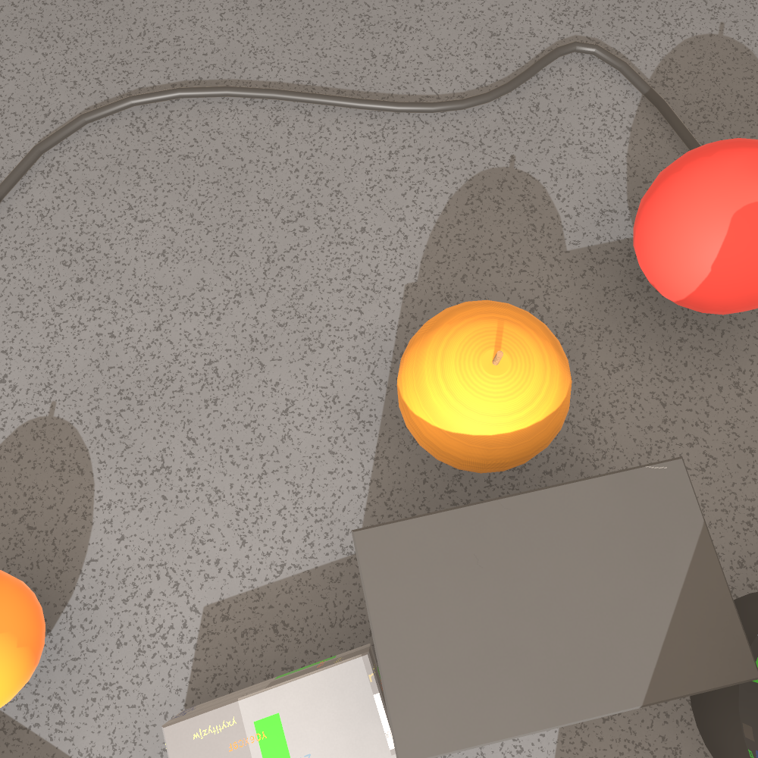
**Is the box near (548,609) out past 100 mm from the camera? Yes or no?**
yes

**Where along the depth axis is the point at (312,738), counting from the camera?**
241 mm

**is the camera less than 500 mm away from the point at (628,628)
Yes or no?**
yes

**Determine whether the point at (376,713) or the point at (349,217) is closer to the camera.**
the point at (376,713)

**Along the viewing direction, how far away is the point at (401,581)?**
211 mm

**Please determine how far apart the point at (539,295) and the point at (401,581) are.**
174 mm

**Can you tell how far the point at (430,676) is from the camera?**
203 mm

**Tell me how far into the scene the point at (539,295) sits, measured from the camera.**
322 mm

